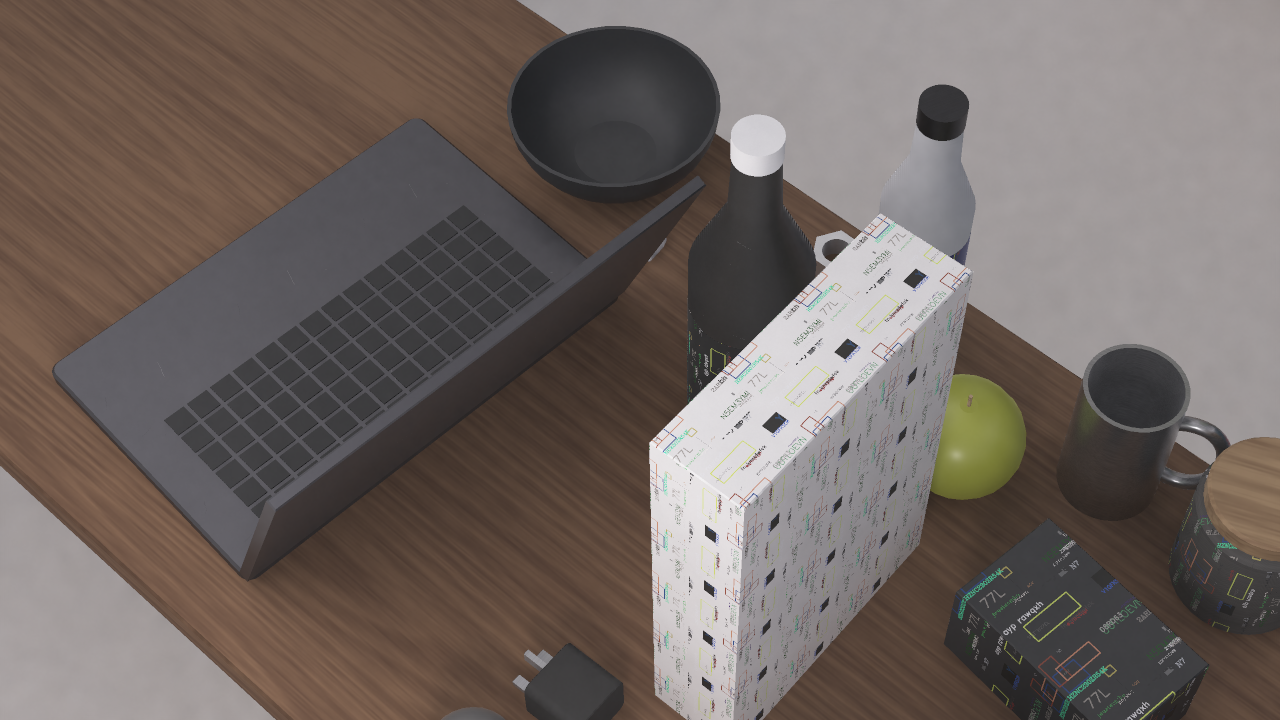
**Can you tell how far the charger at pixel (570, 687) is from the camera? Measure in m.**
1.22 meters.

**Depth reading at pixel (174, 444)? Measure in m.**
1.35 meters.

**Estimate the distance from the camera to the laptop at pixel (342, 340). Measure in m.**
1.39 meters.

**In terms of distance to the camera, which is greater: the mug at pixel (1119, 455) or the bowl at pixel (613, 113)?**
The bowl.

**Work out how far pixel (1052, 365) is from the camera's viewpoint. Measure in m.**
1.39 meters.

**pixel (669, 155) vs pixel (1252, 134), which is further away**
Pixel (1252, 134).

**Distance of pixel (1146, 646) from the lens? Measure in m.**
1.19 meters.

